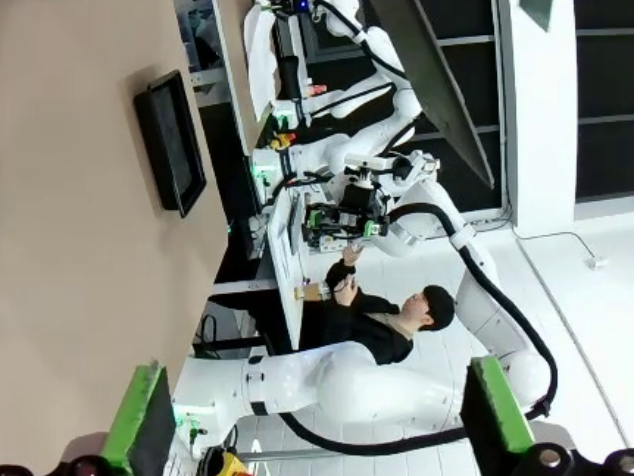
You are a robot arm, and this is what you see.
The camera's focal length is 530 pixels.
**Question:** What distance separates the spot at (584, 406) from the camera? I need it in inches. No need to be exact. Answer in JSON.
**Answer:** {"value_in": 117}

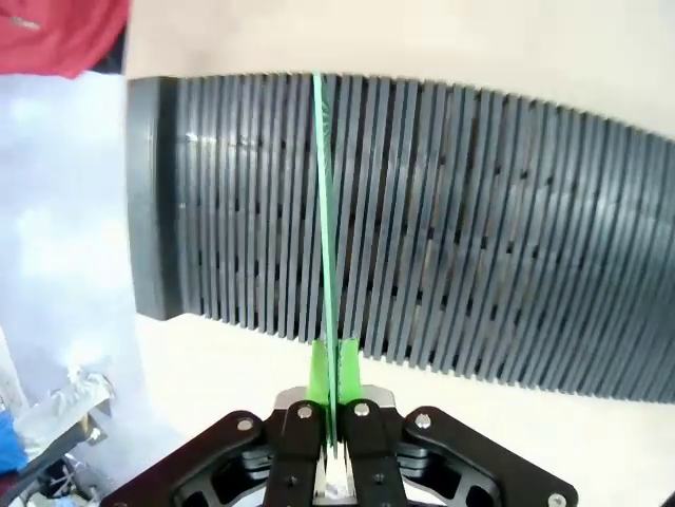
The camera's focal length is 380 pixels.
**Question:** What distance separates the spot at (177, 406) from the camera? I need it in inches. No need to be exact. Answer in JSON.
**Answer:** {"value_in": 14}

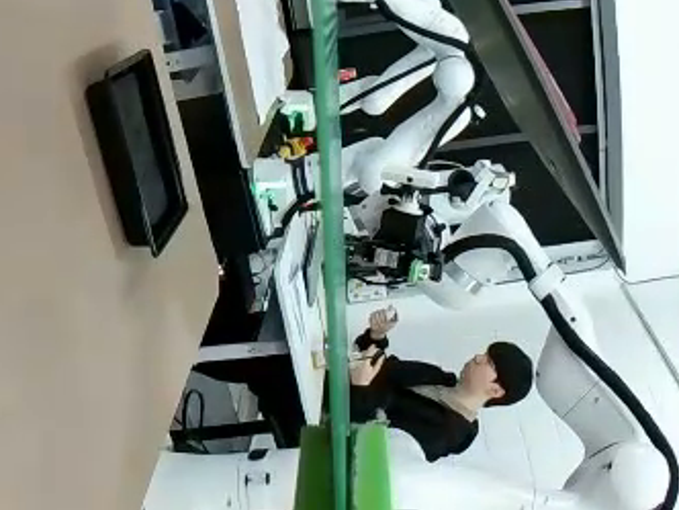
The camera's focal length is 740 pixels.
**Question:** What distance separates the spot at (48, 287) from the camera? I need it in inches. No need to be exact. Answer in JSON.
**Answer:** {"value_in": 21}

